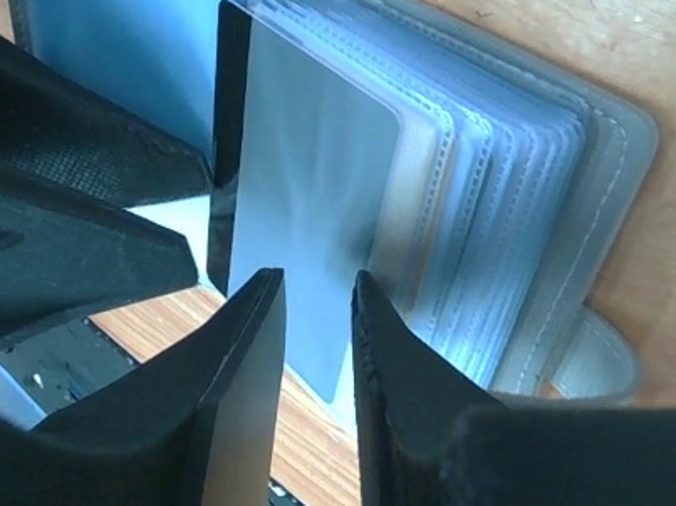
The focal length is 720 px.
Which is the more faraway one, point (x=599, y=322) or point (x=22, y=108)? Point (x=22, y=108)
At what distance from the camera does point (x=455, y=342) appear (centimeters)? About 14 cm
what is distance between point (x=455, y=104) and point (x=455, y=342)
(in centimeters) About 5 cm
